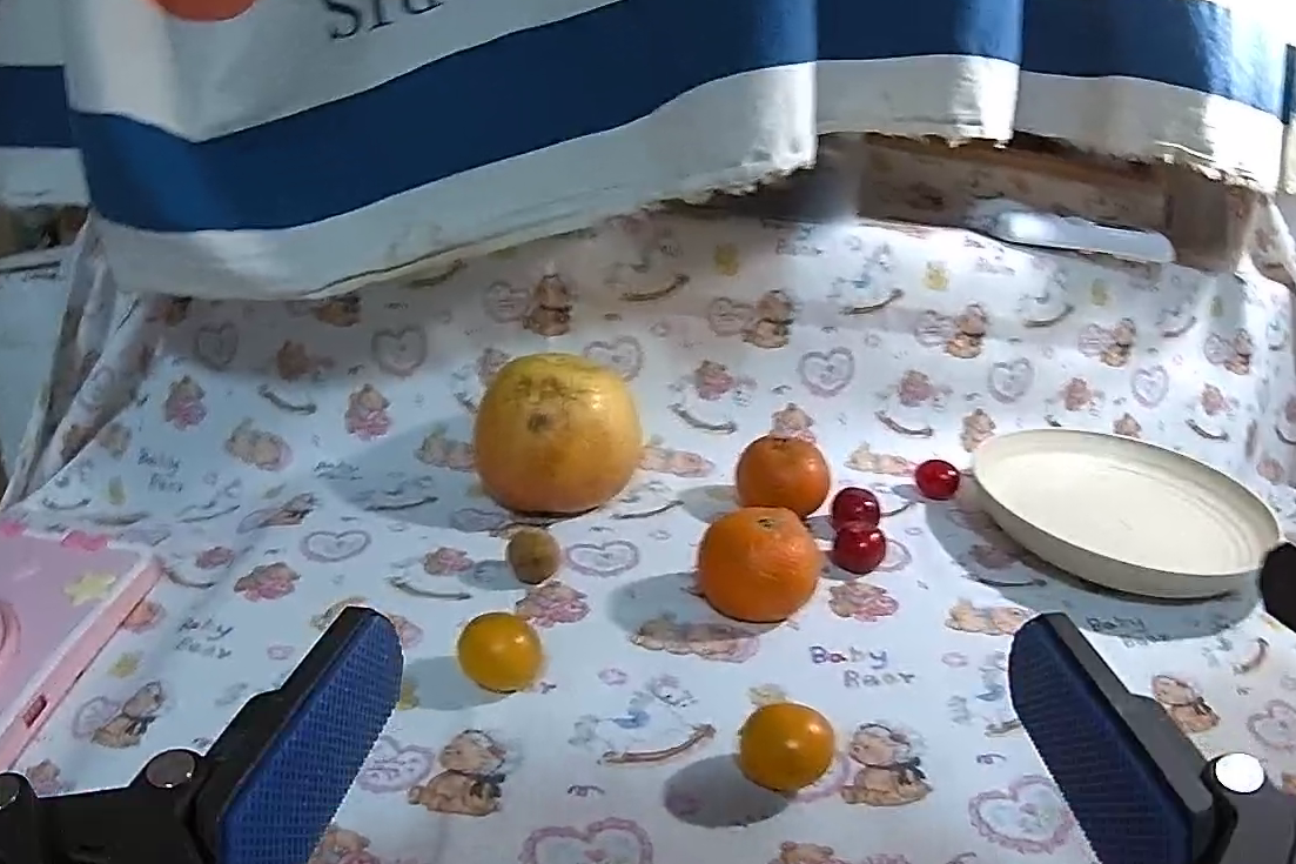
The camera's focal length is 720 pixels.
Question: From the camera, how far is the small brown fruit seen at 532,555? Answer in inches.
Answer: About 11.8in.

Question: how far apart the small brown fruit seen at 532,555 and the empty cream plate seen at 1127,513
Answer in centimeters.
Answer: Estimated: 33.4cm.

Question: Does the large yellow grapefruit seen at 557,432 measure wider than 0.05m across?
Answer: Yes

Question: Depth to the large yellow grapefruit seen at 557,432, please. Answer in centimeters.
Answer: Looks like 33.5cm.

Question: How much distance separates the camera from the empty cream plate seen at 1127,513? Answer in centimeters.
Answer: The camera is 37.2cm from the empty cream plate seen at 1127,513.

